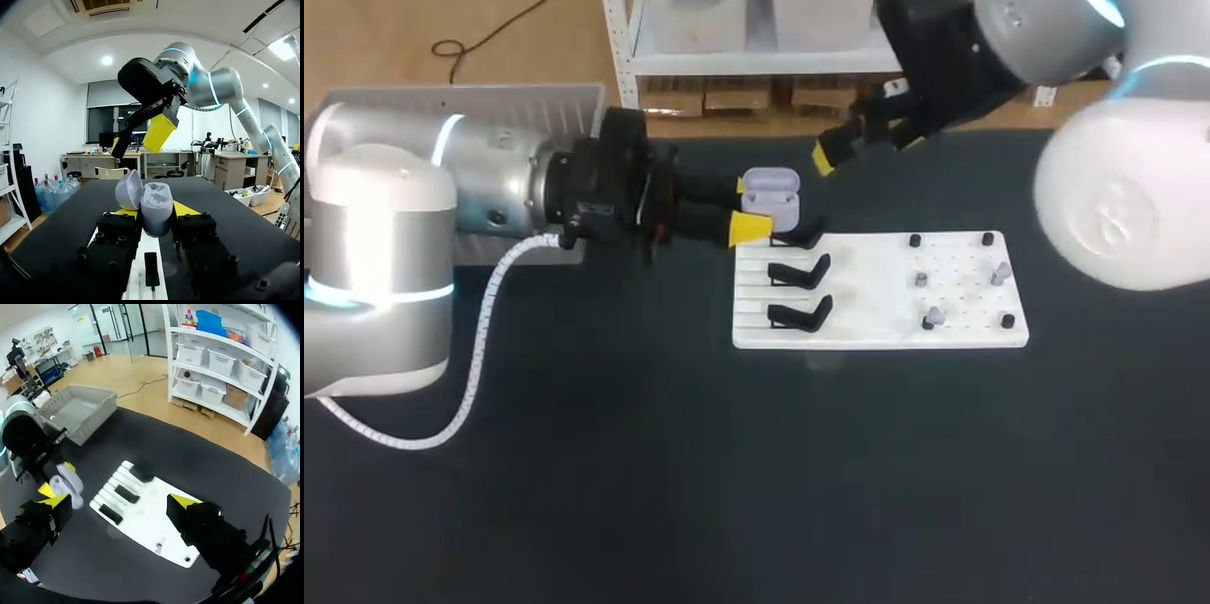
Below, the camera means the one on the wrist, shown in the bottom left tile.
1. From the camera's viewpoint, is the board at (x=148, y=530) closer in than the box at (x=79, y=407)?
Yes
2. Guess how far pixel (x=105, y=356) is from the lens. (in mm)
That's 3100 millimeters.
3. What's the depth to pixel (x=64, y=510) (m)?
Looks like 0.077 meters.
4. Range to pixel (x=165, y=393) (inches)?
71.2 inches.
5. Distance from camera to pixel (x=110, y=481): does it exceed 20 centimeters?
Yes
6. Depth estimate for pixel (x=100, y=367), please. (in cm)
That's 258.3 centimeters.
